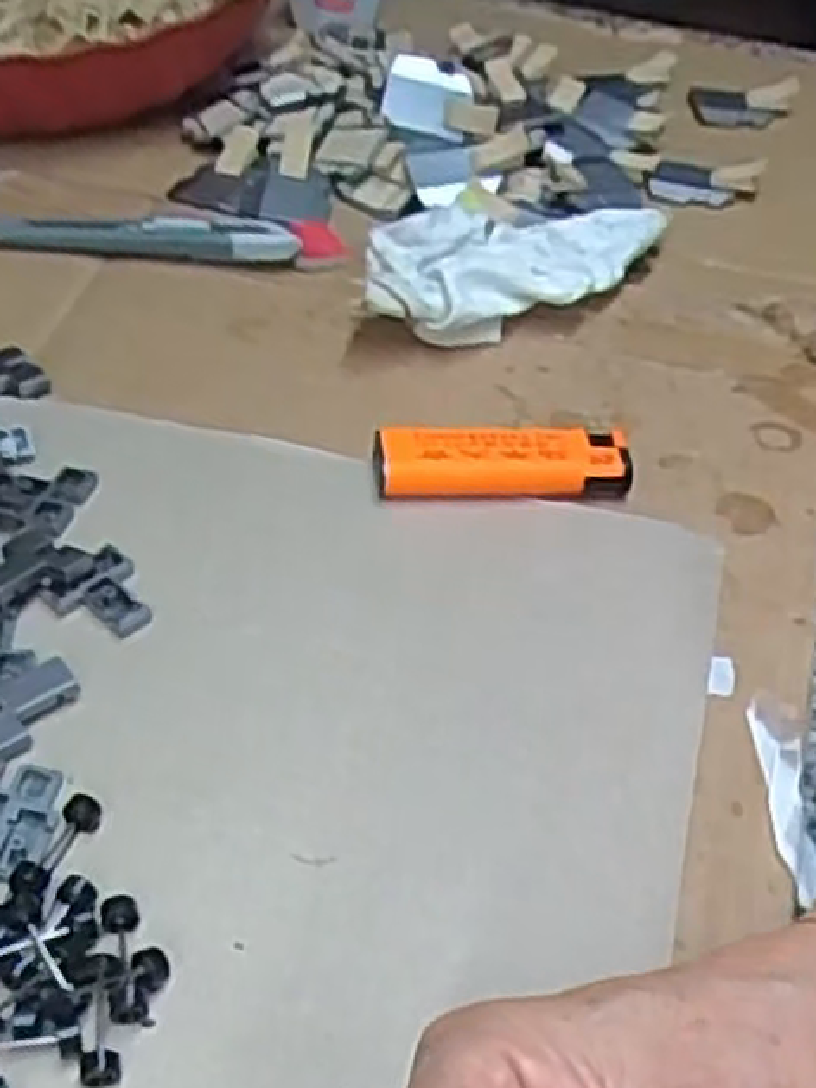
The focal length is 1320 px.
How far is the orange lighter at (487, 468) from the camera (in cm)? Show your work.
Edges: (373, 462), (632, 462)
Physical size ~ 8.3 cm
Size in the image = 632 - 373 = 259 px
Distance = focal length * physical size / size in the image = 1320 * 8.3 / 259 = 42.3 cm
